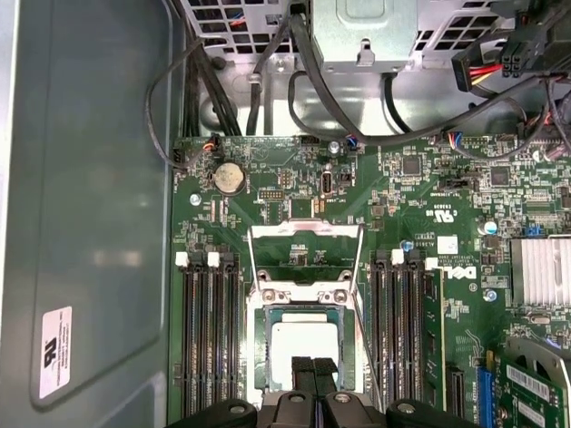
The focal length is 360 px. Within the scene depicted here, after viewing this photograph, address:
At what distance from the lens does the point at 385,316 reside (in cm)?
23.1

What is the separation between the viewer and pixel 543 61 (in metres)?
0.186

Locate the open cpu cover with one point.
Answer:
(305, 229)

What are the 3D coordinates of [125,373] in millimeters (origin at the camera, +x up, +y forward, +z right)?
(-83, 184, -83)

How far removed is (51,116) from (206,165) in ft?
0.399

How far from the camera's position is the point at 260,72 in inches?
10.43

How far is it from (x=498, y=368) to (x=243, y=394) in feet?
0.519

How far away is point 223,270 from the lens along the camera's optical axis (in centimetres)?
23.5

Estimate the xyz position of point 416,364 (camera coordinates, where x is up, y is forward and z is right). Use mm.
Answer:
(-96, 227, 84)

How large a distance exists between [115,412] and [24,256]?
4.03 inches

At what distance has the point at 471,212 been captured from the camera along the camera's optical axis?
237 millimetres

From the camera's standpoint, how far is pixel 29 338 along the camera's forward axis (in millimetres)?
119

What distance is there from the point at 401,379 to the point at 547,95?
0.204 m

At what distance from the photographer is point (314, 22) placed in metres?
0.168

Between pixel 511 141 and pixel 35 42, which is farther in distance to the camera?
pixel 511 141

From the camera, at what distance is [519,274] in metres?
0.225

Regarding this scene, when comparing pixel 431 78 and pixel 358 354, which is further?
pixel 431 78

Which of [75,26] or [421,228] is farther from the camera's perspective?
[421,228]
